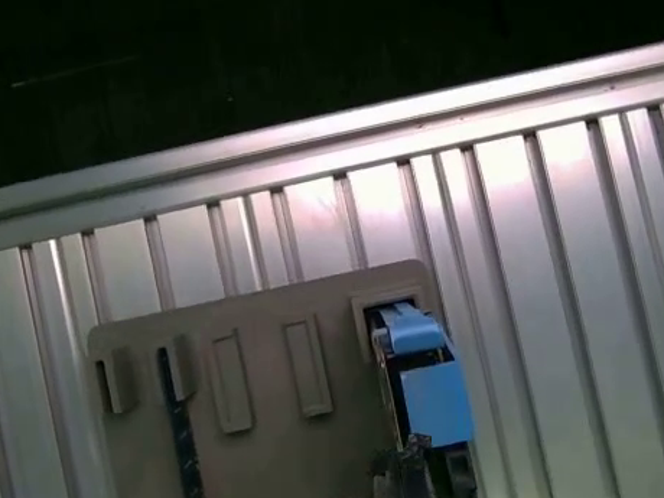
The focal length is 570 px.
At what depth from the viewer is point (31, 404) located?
35.3 centimetres

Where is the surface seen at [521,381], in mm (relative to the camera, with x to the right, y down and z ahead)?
(114, 80, 341)

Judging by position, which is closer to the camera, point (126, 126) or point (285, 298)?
point (285, 298)

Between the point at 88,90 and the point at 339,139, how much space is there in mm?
1015

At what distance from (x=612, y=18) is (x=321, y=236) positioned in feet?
3.593

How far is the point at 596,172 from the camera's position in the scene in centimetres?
34.1

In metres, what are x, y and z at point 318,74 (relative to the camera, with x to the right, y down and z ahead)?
(-0.028, -0.358, 1.169)

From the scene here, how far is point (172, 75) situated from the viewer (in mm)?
1181

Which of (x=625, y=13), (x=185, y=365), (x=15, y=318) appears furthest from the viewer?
(x=625, y=13)

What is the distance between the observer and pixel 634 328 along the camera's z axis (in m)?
0.337

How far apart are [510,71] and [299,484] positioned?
1.038m

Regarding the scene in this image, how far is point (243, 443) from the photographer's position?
337 mm

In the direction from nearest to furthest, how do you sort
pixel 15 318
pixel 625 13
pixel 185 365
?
pixel 185 365 < pixel 15 318 < pixel 625 13

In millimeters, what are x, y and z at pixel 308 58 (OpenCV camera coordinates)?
(-48, -391, 1169)

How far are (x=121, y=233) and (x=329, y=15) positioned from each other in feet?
3.108

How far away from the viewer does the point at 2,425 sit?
35.4 cm

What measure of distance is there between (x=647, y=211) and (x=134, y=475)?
1.132 ft

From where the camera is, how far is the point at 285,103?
46.22 inches

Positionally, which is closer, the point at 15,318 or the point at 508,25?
the point at 15,318

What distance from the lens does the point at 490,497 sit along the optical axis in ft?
1.118

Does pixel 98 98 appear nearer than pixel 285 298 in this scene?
No

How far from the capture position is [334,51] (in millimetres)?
1166

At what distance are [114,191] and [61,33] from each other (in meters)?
1.022
